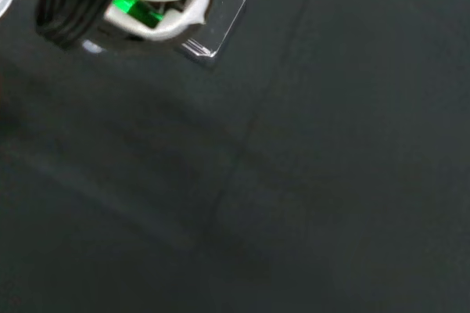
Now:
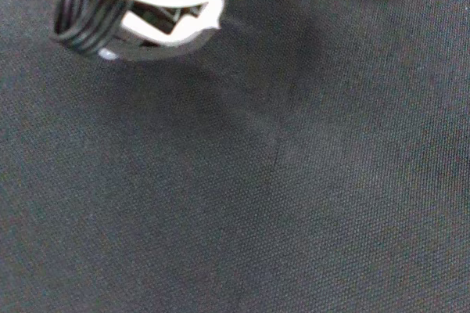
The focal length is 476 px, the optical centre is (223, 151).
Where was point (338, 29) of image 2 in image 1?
[220, 221]
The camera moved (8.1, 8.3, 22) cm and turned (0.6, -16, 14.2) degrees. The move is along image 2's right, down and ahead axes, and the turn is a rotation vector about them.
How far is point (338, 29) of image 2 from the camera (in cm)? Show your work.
In image 1: (220, 221)
Lens distortion: small
With the camera's turn undone = (220, 221) rotated by (-0.6, 16, -14.2) degrees = (374, 211)
Disparity in y = 211 - 29 = 182 px
Pixels from centre = 211 - 151 = 60 px
Depth = (focal length × move down - pixels from centre × move ahead) / disparity = (476 × 8.3 - 60 × 22) / 182 = (3950.8 - 1320) / 182 = 2630.8 / 182 = 14.5 cm
